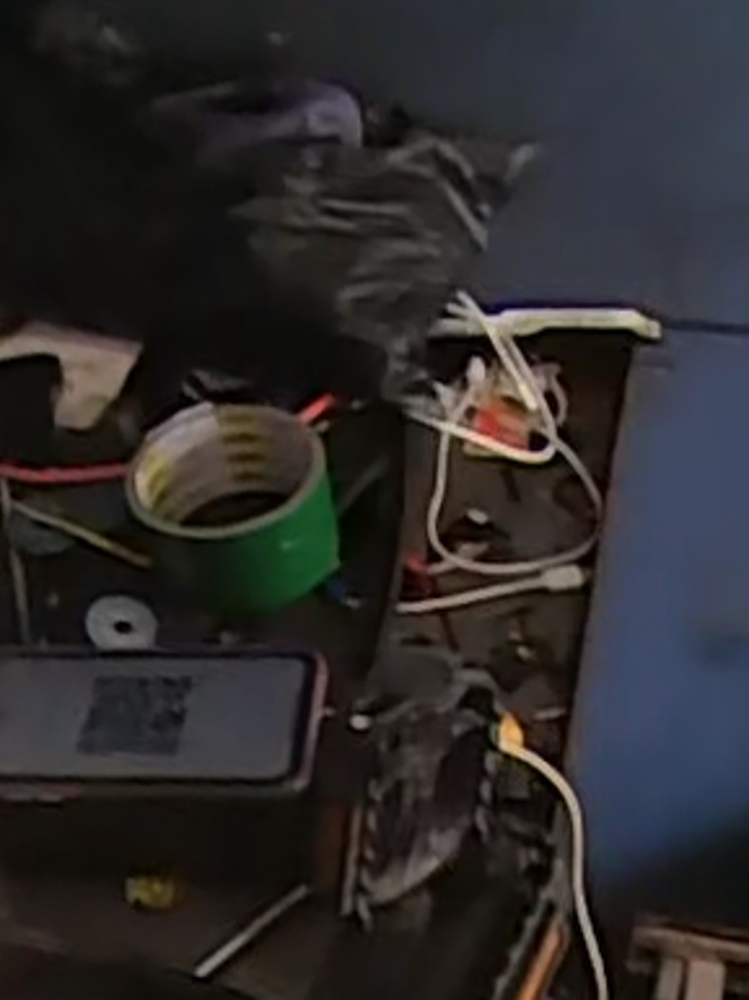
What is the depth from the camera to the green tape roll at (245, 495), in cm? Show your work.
Edge pixels: (127, 508), (336, 508)
Real span across the view: about 9.2 cm
Apparent span = 336 - 127 = 209 px
Focal length: about 1710 px
Depth = focal length * real span / apparent span = 1710 * 9.2 / 209 = 75.3 cm
